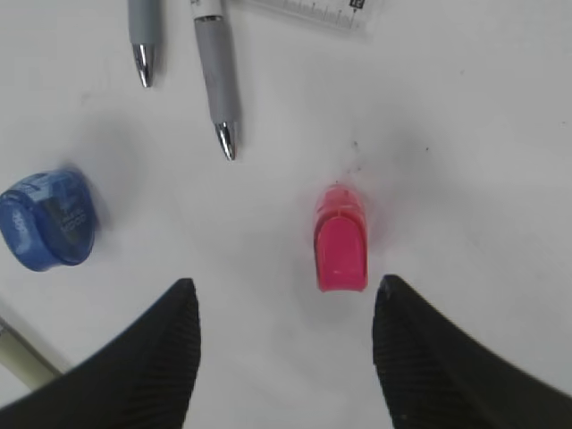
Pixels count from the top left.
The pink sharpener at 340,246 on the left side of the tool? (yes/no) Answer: No.
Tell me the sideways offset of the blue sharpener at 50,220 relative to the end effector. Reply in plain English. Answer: It comes to 9.0 cm left.
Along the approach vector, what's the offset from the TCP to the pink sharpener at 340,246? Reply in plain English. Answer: 3.3 cm more.
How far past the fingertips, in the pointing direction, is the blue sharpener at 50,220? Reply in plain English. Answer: 5.6 cm in the pointing direction.
